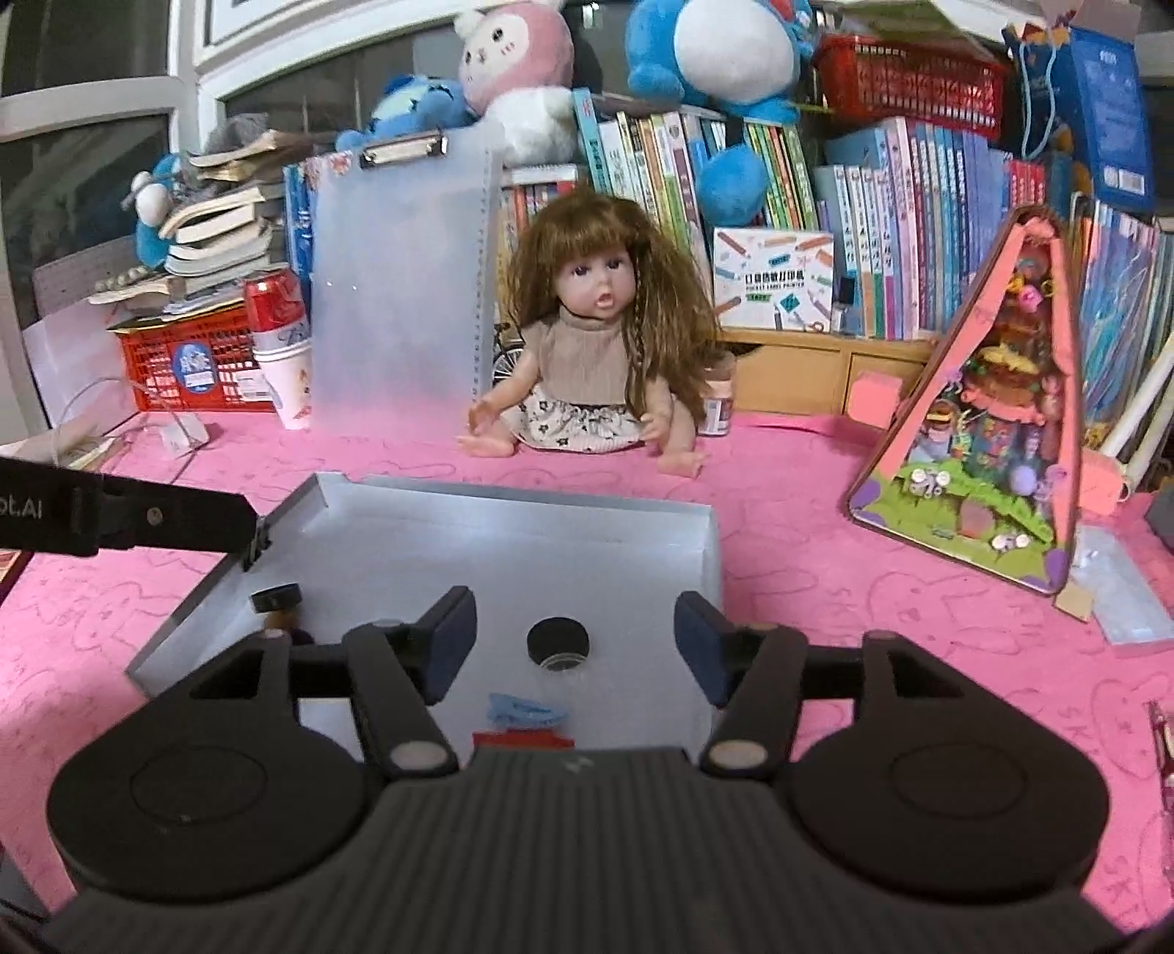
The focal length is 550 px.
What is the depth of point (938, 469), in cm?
31.8
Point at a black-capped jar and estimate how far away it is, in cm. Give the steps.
Pixel: (557, 644)
Edge pixels: (527, 647), (589, 640)
Size in the image = sqrt((589 - 527)**2 + (647 - 640)**2) = 62 px
Physical size ~ 3.4 cm
Distance from the camera = focal length * physical size / size in the image = 550 * 3.4 / 62 = 30.2 cm
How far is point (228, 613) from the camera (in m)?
0.293
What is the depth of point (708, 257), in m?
0.492
